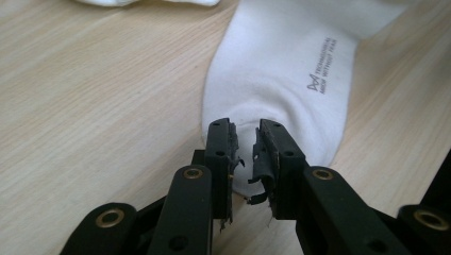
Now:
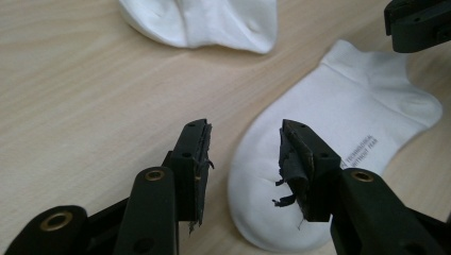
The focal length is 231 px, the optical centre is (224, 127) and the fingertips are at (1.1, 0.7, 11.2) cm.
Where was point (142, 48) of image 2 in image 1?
[62, 11]
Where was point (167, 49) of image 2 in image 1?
[94, 10]
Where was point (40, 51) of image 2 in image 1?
out of view
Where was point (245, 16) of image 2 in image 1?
out of view
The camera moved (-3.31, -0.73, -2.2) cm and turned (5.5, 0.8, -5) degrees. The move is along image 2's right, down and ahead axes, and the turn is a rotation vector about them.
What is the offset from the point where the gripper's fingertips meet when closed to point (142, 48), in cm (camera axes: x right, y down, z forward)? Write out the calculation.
Same point in image 1: (62, 11)
Lens distortion: small
Corrected for the turn = (62, 11) rotated by (-5.5, -0.8, 5) degrees = (74, 24)
Disparity in x = 74 - 142 = -68 px
Pixels from centre = 74 - 224 = -150 px
Depth = (focal length × move right - pixels from centre × move ahead) / disparity = (231 × (-3.31) - (-150) × (-2.2)) / (-68) = (-764.61 - 330) / (-68) = -1094.61 / (-68) = 16.1 cm
Right of the camera = (x - centre x) × depth / focal length = (142 - 224) × 16.1 / 231 = -5.7 cm
Down from the camera = (y - centre y) × depth / focal length = (48 - 127) × 16.1 / 231 = -5.5 cm
Offset = (right, down, depth) - fingertips = (-5.7, -5.5, 16.1) - (1.1, 0.7, 11.2) = (-6.8, -6.2, 4.9) cm
If I closed now, would that point be between the fingertips? no
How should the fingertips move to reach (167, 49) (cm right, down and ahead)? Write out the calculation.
Same point in image 1: (94, 10)
Lens distortion: small
Corrected for the turn = (94, 10) rotated by (-5.5, -0.8, 5) degrees = (105, 25)
Disparity in x = 105 - 167 = -62 px
Pixels from centre = 105 - 224 = -119 px
Depth = (focal length × move right - pixels from centre × move ahead) / disparity = (231 × (-3.31) - (-119) × (-2.2)) / (-62) = (-764.61 - 261.8) / (-62) = -1026.41 / (-62) = 16.6 cm
Right of the camera = (x - centre x) × depth / focal length = (167 - 224) × 16.6 / 231 = -4.1 cm
Down from the camera = (y - centre y) × depth / focal length = (49 - 127) × 16.6 / 231 = -5.6 cm
Offset = (right, down, depth) - fingertips = (-4.1, -5.6, 16.6) - (1.1, 0.7, 11.2) = (-5.2, -6.3, 5.4) cm
If I closed now, would that point be between the fingertips? no
